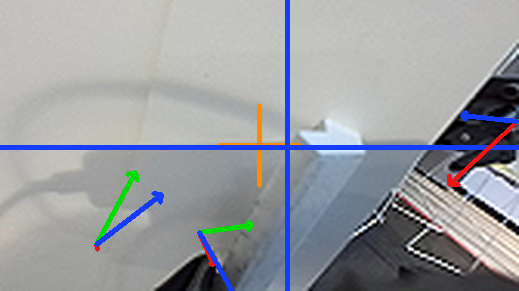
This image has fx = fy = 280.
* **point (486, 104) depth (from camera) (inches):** 12.3
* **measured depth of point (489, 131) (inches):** 11.8
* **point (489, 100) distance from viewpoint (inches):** 12.2
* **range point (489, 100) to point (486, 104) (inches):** 0.2
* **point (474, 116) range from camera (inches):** 12.5
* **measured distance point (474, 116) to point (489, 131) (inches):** 1.0
